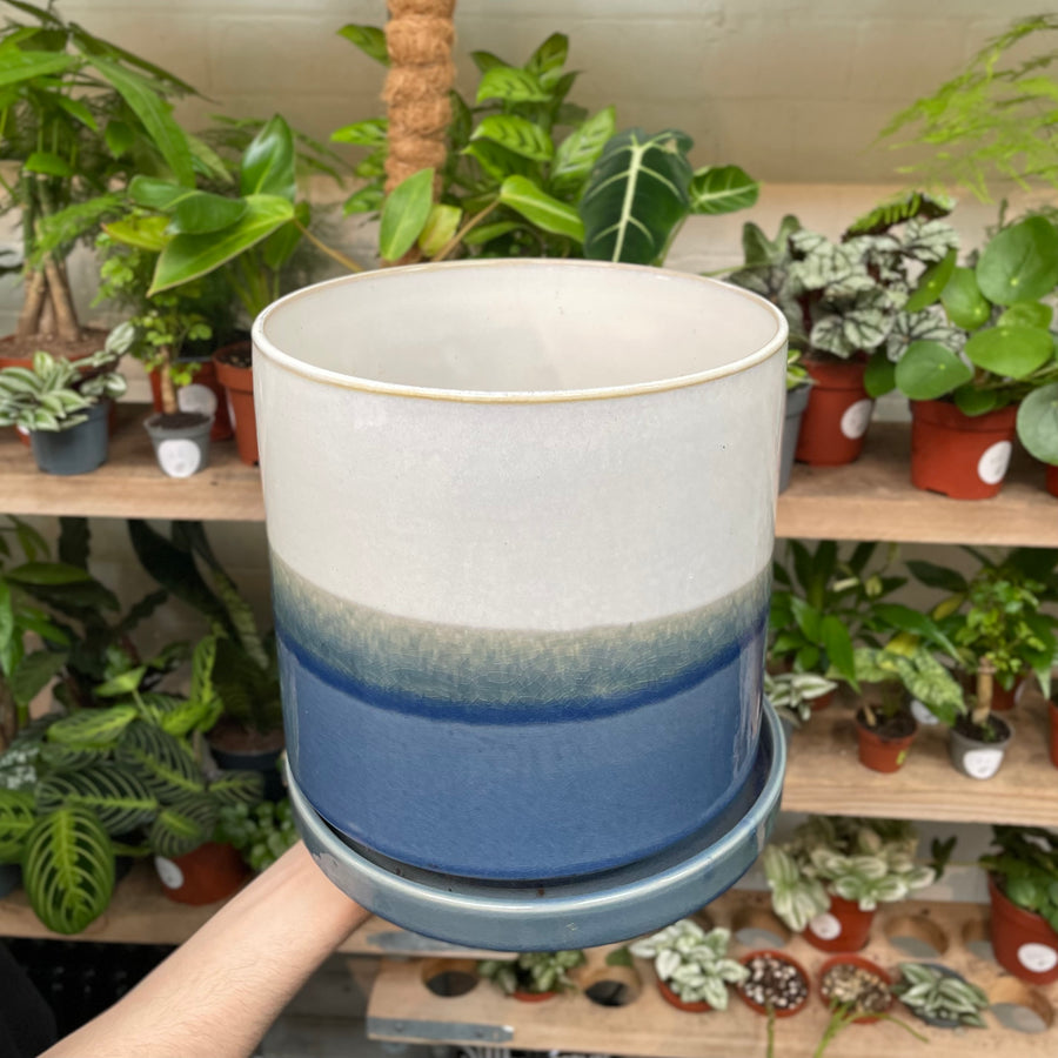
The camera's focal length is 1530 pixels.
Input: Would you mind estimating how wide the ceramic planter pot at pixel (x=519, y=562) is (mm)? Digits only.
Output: 198
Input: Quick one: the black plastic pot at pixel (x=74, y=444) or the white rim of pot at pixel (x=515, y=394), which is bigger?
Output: white rim of pot
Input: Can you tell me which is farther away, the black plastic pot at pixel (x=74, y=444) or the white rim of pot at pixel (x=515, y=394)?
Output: black plastic pot
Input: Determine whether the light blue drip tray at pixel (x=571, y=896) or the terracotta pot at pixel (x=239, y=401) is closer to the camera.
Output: light blue drip tray
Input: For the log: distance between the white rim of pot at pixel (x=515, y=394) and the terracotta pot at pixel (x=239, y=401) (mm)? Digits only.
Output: 944
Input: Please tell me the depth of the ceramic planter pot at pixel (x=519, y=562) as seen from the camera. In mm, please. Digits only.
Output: 587
